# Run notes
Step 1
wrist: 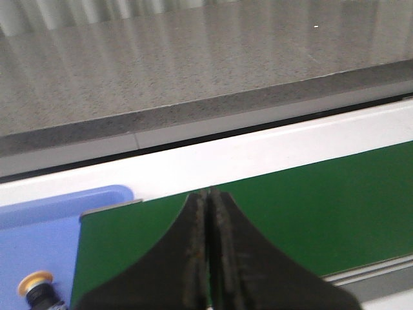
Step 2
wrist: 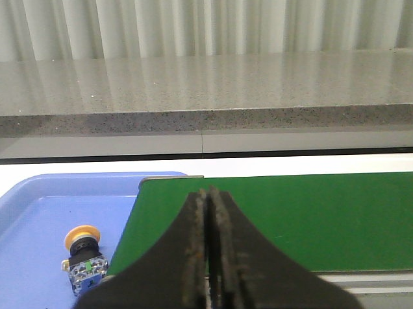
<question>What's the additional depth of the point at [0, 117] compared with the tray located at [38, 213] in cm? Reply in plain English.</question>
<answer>About 11.1 cm further away.</answer>
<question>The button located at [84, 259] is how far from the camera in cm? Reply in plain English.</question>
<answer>The depth is 32.6 cm.</answer>
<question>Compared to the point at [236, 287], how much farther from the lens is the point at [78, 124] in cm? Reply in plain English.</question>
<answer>The gap is 50.4 cm.</answer>
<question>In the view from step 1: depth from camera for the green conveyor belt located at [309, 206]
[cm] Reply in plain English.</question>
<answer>It's roughly 37.3 cm from the lens.</answer>
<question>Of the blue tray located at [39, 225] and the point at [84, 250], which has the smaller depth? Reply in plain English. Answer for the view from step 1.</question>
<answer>The point at [84, 250] is nearer the lens.</answer>
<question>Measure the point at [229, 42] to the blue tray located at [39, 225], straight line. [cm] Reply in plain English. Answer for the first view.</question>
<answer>Straight line: 54.5 cm.</answer>
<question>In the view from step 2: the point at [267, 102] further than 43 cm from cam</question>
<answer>Yes.</answer>
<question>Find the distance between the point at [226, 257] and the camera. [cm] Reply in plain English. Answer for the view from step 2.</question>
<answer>7.6 cm.</answer>
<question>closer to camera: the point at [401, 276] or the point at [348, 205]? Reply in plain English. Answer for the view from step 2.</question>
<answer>That's the point at [401, 276].</answer>
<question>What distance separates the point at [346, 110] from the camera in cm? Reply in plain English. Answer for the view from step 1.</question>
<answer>The point at [346, 110] sits about 64.8 cm away.</answer>
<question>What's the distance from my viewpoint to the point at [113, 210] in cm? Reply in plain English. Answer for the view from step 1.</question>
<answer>The depth is 39.5 cm.</answer>
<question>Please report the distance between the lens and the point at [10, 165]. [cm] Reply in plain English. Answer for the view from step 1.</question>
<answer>55.7 cm or so.</answer>
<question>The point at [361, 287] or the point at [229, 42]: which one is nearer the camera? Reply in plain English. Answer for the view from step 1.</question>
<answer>Pretty sure it's the point at [361, 287].</answer>
